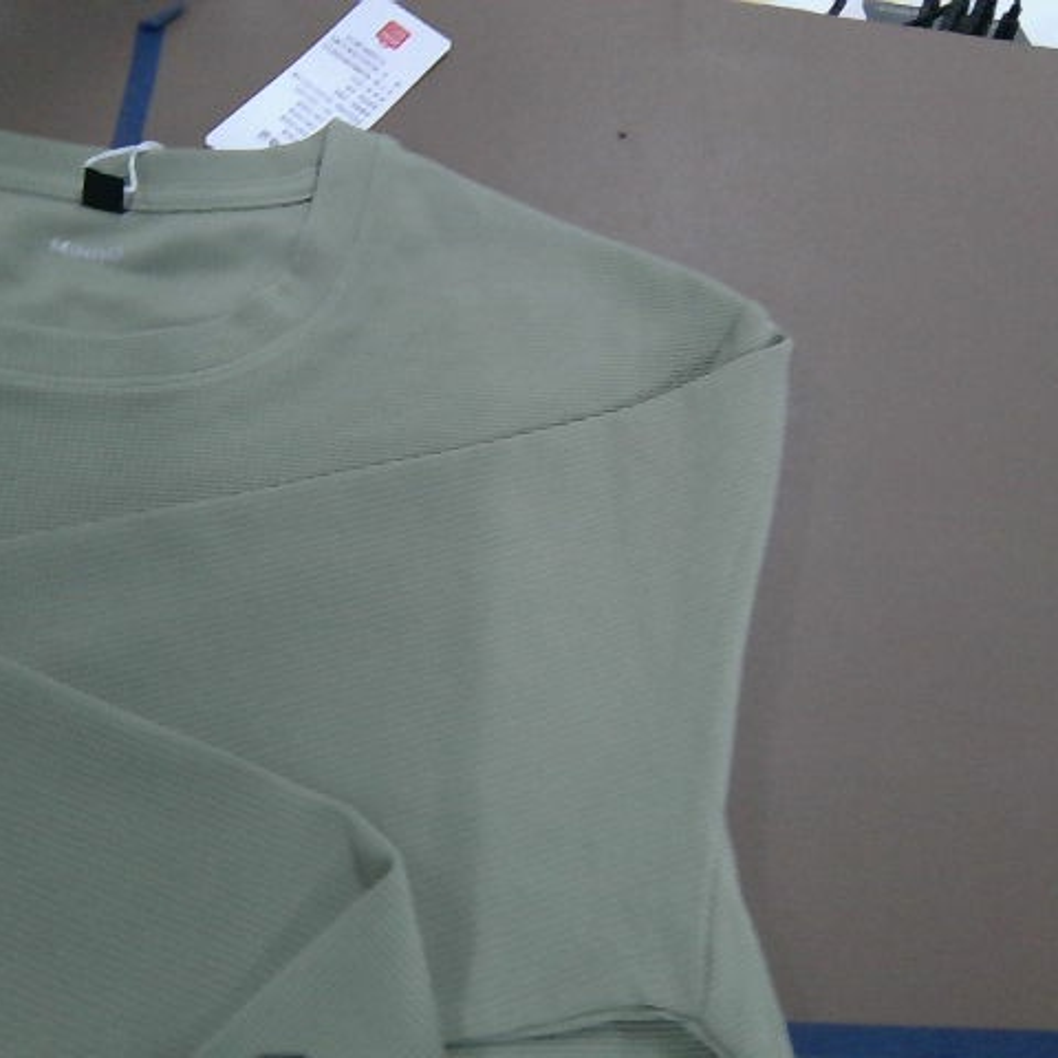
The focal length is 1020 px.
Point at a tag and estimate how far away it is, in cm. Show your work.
Location: (371, 56)
Edges: (300, 60), (357, 126)
Size in pixels = sqrt((357 - 300)**2 + (126 - 60)**2) = 87 px
Real size ~ 3.6 cm
Depth = focal length * real size / size in pixels = 1020 * 3.6 / 87 = 42.2 cm
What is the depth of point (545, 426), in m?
0.358
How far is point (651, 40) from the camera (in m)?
0.422
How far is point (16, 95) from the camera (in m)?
0.374
